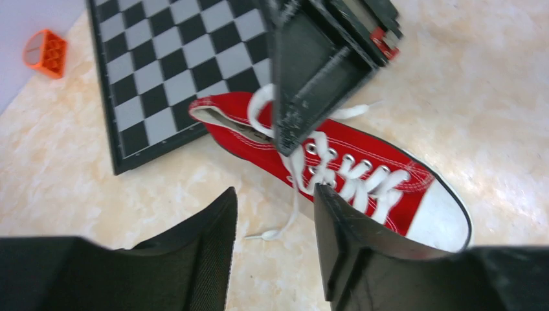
Question: distance the point at (x=261, y=234) and the point at (x=37, y=116)
a: 6.2 cm
b: 20.9 cm
c: 38.3 cm
d: 11.4 cm
Answer: c

Question: Does the point at (x=346, y=245) or the point at (x=535, y=231) sit farther from the camera?
a: the point at (x=346, y=245)
b: the point at (x=535, y=231)
Answer: b

Question: How far off is the point at (x=461, y=158) from the point at (x=118, y=231)?
a: 56.3 cm
b: 85.7 cm
c: 36.9 cm
Answer: c

Question: Next, the distance between the point at (x=346, y=245) and the point at (x=535, y=231).
a: 24.7 cm
b: 40.8 cm
Answer: a

Question: Checking: how far is the point at (x=461, y=158) from my camera right now?
a: 25.4 cm
b: 16.7 cm
c: 7.2 cm
d: 11.0 cm
Answer: a

Question: the depth at the point at (x=261, y=234)?
a: 28.1 cm
b: 14.0 cm
Answer: a

